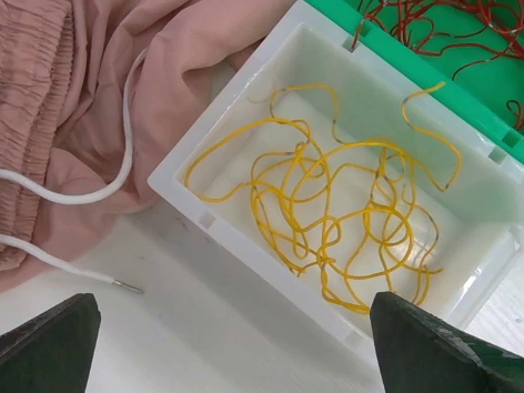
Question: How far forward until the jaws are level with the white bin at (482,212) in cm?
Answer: 10.4 cm

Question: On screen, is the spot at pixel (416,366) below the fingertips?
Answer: yes

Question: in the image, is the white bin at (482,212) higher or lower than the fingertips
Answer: higher

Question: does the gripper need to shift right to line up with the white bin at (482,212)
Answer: yes

